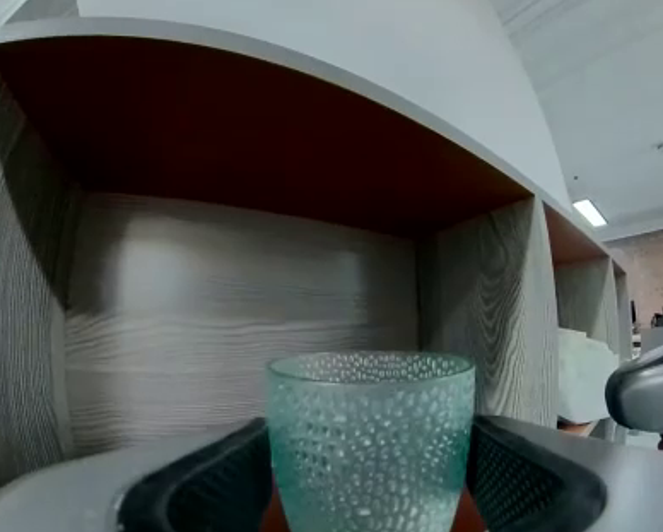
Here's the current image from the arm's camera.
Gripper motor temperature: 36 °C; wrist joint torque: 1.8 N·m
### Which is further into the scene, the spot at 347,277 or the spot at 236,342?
the spot at 347,277

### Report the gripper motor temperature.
The gripper motor temperature is 36 °C.

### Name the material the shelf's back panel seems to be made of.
Wood or wood-look laminate

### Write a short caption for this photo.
Gripper holding a teal cup by a shelf

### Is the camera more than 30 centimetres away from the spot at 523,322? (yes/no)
no

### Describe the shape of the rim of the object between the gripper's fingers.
Round

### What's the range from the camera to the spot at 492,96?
approximately 46.1 centimetres

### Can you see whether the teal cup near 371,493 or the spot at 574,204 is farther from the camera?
the spot at 574,204

